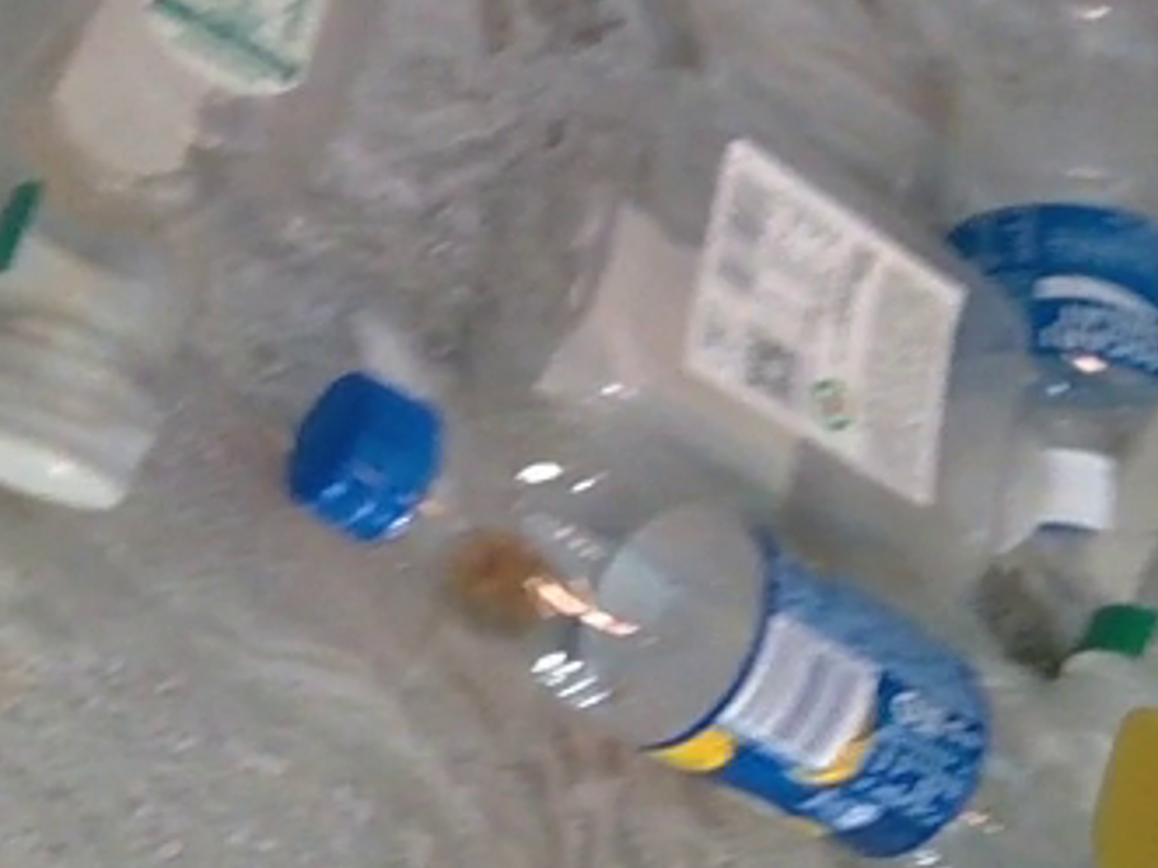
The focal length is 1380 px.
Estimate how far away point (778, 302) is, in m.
0.319
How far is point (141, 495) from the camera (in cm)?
28.2
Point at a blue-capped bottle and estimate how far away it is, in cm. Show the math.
Location: (579, 540)
Edges: (569, 704), (730, 487)
Size in pixels = sqrt((730 - 569)**2 + (704 - 487)**2) = 270 px
True size ~ 6.3 cm
Distance = focal length * true size / size in pixels = 1380 * 6.3 / 270 = 32.2 cm
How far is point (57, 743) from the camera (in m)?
0.264
